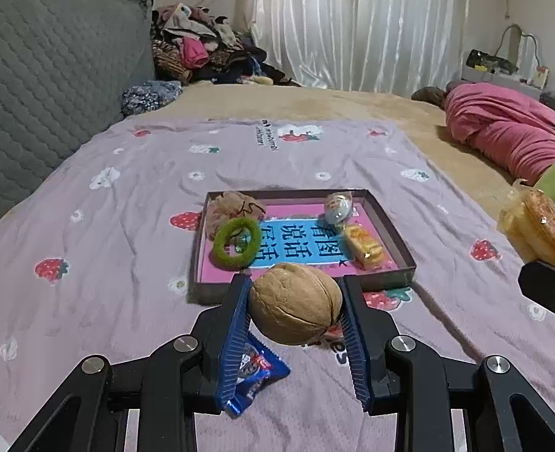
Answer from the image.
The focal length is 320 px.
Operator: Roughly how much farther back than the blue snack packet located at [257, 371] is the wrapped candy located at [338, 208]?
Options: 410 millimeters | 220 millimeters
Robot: 220 millimeters
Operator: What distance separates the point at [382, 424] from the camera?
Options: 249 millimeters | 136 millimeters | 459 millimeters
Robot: 249 millimeters
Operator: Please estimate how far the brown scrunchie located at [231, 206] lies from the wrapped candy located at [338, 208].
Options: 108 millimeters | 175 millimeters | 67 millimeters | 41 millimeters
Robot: 175 millimeters
